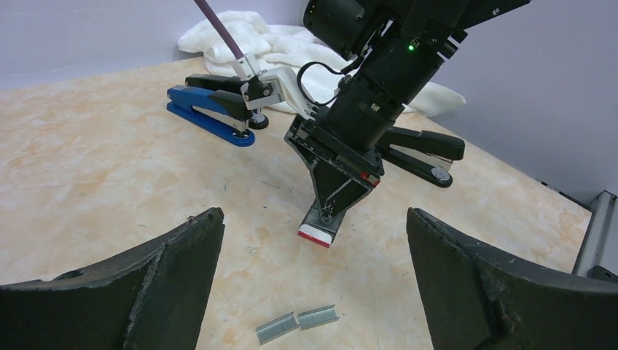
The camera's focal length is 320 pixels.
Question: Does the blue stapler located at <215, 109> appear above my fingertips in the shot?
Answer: Yes.

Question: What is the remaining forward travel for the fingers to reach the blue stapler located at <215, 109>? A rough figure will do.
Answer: Approximately 0.28 m.

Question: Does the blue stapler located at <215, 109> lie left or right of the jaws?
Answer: My answer: left.

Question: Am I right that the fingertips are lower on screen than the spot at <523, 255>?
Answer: No.

